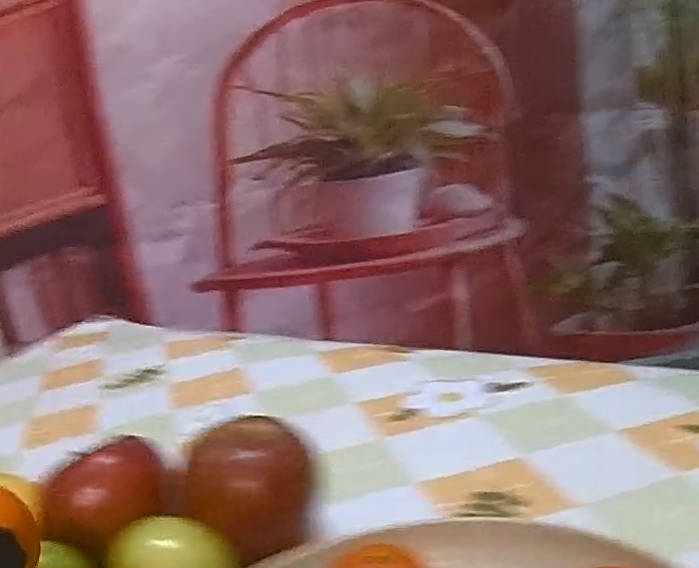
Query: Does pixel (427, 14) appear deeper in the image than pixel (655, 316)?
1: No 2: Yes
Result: 1
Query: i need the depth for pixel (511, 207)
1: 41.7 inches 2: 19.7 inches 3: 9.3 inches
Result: 1
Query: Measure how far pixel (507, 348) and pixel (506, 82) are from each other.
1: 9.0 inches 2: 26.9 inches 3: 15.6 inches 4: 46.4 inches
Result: 3
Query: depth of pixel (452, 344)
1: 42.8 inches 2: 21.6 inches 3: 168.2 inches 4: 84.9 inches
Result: 1
